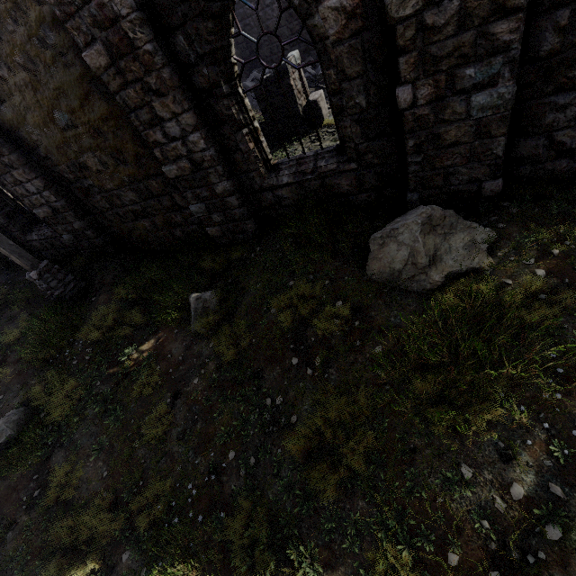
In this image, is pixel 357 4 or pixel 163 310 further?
pixel 163 310

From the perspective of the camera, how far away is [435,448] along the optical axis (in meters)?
3.03

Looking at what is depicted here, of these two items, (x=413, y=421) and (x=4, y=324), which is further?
(x=4, y=324)

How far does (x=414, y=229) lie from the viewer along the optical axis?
4281mm

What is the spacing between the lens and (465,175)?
14.9ft

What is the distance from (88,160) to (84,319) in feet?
13.0

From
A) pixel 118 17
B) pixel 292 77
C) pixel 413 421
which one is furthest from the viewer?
pixel 292 77

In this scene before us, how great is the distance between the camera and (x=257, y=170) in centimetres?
591

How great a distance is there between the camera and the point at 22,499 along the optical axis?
5.06 meters

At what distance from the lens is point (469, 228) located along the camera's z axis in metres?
4.38

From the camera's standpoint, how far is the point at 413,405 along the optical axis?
3232 millimetres

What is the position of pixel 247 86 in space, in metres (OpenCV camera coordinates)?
(-2.07, -10.15, 14.54)

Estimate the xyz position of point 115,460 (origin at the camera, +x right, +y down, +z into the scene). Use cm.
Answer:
(-298, 298, 498)

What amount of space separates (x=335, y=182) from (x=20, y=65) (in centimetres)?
639

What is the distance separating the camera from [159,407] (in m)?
5.41

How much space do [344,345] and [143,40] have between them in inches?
212

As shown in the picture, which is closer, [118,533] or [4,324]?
[118,533]

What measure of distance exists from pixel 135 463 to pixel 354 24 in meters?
7.36

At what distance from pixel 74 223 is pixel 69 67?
4.44 meters

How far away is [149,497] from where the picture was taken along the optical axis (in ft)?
14.5

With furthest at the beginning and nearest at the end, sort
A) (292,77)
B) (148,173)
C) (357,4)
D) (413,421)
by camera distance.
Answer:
(292,77) → (148,173) → (357,4) → (413,421)

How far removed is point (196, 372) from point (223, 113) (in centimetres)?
481

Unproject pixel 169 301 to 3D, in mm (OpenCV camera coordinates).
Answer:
(-2787, 328, 6781)
